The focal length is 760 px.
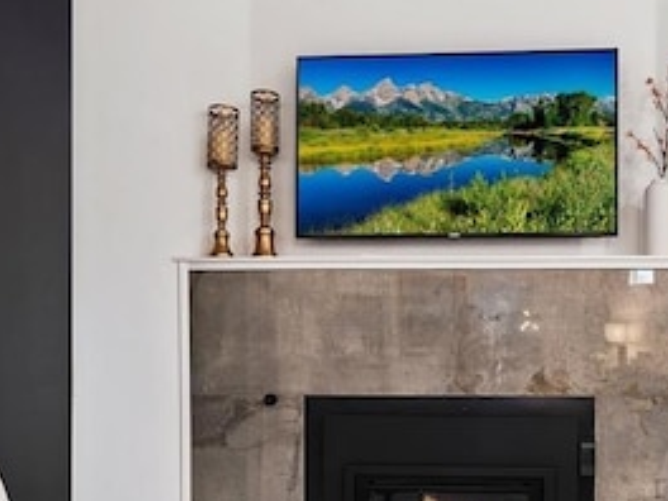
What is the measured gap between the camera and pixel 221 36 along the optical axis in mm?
3691

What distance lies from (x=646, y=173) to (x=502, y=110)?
2.34 ft

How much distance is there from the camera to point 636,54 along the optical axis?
3.32 meters

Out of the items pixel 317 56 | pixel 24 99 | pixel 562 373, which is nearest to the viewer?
pixel 24 99

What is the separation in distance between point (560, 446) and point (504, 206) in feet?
3.53

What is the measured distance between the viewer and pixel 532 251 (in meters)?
3.39

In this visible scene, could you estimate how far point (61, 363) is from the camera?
8.26ft

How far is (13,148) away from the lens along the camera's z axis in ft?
8.24

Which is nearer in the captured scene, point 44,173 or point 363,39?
point 44,173

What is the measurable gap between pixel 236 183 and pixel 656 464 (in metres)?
2.25

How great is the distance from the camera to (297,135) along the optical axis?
11.7 ft

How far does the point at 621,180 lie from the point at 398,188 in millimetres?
1006

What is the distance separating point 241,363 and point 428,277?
88cm

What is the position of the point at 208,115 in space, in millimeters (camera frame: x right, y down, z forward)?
(-522, -588, 3552)

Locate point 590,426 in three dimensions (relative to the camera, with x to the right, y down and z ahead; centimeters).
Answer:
(107, 73, 296)

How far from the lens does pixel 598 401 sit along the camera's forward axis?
2.96 metres

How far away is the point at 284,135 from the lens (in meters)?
3.68

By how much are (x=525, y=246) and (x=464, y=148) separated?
1.72 feet

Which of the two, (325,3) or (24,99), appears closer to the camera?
(24,99)

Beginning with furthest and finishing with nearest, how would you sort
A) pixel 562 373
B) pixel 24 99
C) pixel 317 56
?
pixel 317 56
pixel 562 373
pixel 24 99

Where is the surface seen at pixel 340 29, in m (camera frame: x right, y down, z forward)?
(0.06, -1.02, 3.65)

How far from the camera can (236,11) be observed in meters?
3.74

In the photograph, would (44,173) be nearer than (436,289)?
Yes
